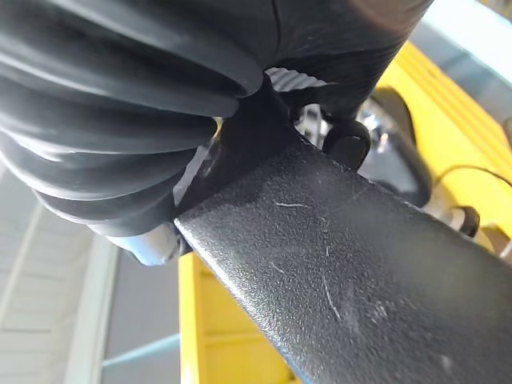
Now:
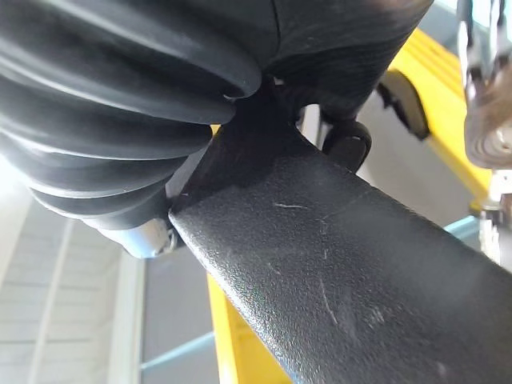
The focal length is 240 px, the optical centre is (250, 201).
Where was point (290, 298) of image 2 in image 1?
moved
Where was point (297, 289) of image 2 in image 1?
moved
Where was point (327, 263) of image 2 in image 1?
moved
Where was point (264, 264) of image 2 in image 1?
moved
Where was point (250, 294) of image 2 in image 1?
moved
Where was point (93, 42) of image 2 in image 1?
on the gripper
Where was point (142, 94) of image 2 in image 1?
on the gripper
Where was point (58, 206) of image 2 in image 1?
on the gripper
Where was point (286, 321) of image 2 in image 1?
moved
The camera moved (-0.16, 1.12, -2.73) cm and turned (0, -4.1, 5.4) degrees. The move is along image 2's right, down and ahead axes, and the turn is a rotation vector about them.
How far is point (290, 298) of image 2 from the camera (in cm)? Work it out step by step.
Same point in image 1: it moved, so can't triangulate
Depth by eye: about 6.2 cm
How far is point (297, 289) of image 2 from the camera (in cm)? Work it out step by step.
Same point in image 1: it moved, so can't triangulate
Depth by eye: about 6.2 cm
